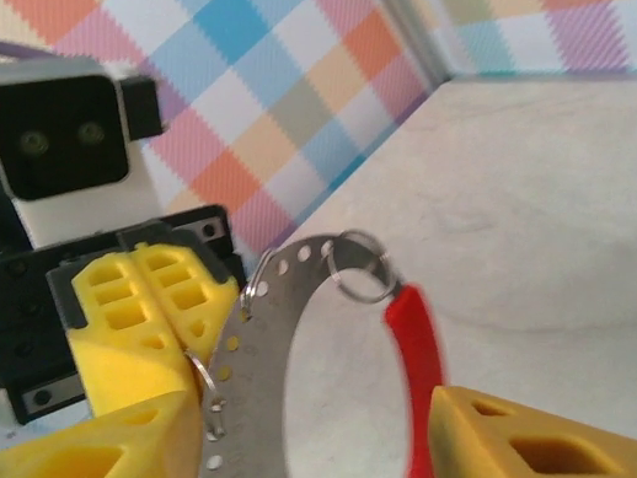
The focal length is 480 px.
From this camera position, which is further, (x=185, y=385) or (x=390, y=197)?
(x=390, y=197)

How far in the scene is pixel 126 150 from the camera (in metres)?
0.175

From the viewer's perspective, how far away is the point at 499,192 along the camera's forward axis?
22.16 inches

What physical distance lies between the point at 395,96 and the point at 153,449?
0.871 metres

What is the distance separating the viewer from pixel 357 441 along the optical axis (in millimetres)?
444

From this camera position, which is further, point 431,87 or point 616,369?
point 431,87

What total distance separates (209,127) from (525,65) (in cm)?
48.6

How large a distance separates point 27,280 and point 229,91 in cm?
62.6

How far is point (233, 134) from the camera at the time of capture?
0.762 m

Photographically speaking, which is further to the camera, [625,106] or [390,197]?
[390,197]

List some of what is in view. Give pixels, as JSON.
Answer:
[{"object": "small metal ring", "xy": [202, 370]}, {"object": "keyring", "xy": [413, 361]}]

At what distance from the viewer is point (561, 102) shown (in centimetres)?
60.8

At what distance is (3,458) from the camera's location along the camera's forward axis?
2.61 inches

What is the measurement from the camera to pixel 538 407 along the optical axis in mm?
371

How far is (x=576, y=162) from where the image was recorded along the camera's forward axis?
1.712 feet

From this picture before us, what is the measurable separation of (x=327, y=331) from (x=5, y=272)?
0.439m

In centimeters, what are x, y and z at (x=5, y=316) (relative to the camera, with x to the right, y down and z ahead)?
(-10.9, 2.7, 16.5)

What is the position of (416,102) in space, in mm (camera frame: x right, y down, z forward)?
(181, -253, 898)
